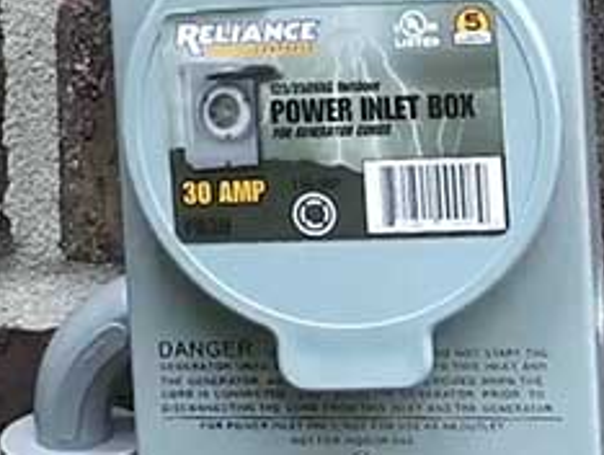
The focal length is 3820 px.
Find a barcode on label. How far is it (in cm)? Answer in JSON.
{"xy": [434, 195], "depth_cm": 78.0}
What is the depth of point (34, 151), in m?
0.89
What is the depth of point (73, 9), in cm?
88.5
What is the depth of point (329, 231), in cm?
78.5
